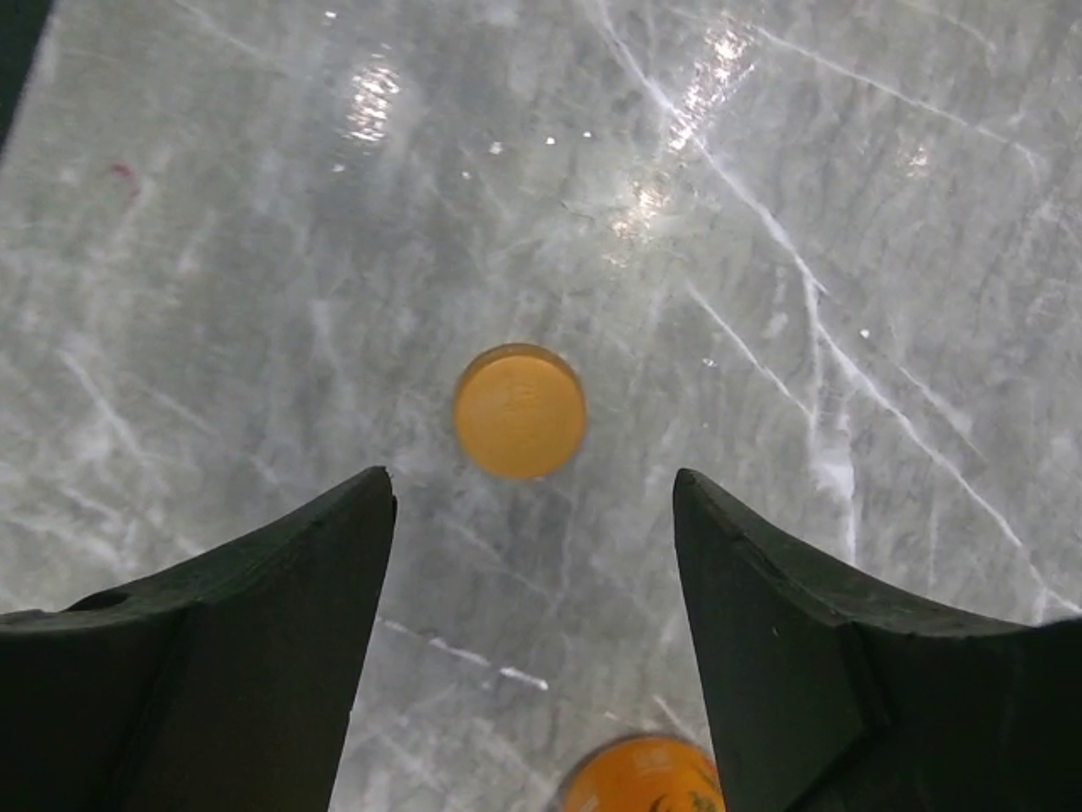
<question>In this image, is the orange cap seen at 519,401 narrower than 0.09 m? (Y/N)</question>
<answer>Y</answer>
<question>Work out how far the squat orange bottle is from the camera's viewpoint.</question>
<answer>0.219 m</answer>
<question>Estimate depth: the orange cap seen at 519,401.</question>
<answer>0.197 m</answer>
